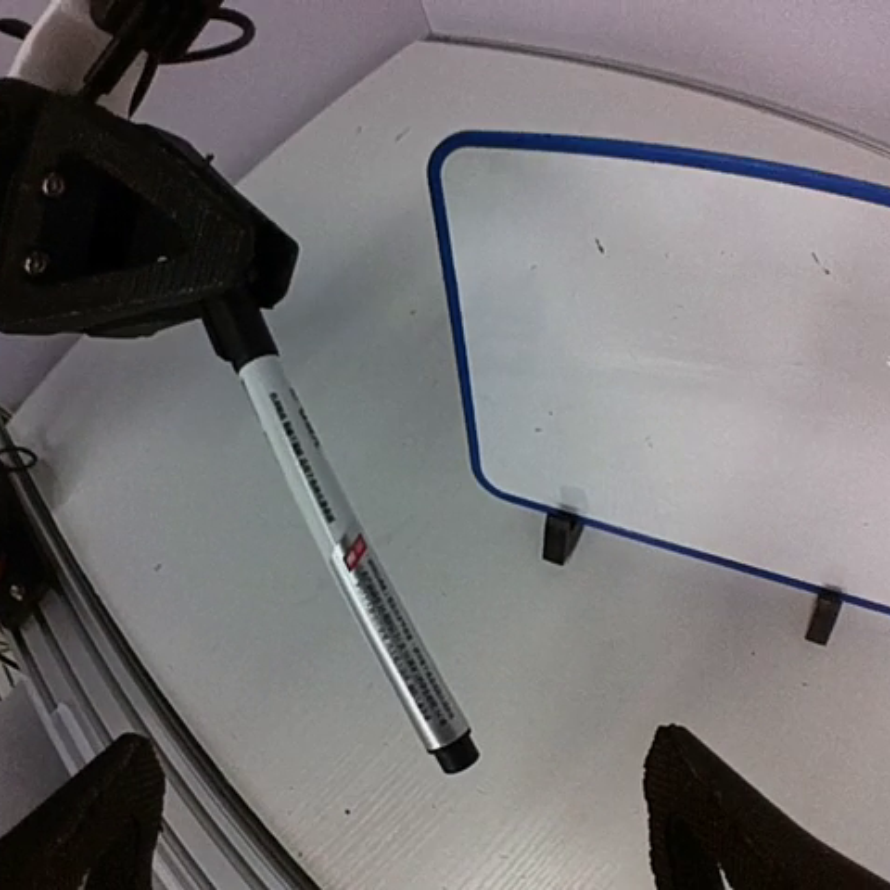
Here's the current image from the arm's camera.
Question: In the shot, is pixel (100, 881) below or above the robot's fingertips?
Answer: Pixel (100, 881) appears below the robot's fingertips in the shot.

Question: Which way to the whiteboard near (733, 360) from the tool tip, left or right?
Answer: I'm going with right.

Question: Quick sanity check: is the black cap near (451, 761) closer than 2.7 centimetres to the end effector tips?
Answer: nope

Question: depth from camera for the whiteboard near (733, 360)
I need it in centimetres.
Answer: It's roughly 22.8 centimetres from the lens.

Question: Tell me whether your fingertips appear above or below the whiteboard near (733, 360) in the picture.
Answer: In the picture, the fingertips are below the whiteboard near (733, 360).

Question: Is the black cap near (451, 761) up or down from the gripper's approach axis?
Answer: Shift down.

